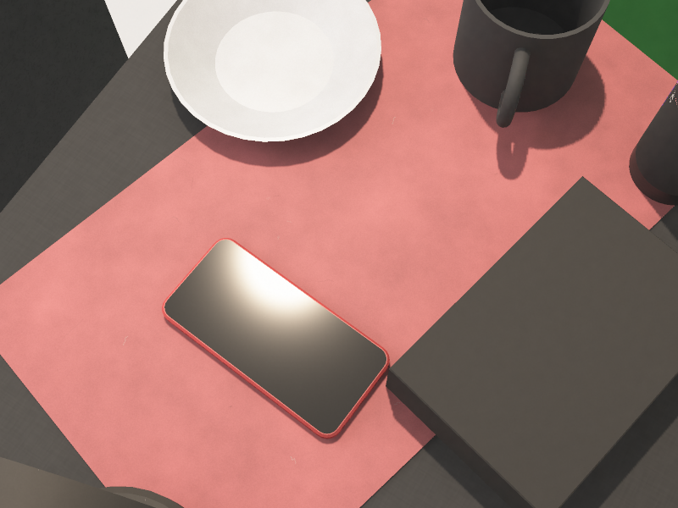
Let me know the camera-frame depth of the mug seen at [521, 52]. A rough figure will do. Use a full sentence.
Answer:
The mug seen at [521, 52] lies at roughly 54 cm from the camera.
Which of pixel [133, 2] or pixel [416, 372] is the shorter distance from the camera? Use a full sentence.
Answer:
Of pixel [133, 2] and pixel [416, 372], the lower depth value goes to pixel [416, 372].
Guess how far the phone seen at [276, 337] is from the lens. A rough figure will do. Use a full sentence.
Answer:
The phone seen at [276, 337] is at a depth of 54 cm.
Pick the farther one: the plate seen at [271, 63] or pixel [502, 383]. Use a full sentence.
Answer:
Of the pair the plate seen at [271, 63] and pixel [502, 383], the one farther out is the plate seen at [271, 63].
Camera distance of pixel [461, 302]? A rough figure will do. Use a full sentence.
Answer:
Seen from the camera, pixel [461, 302] lies at a depth of 51 cm.
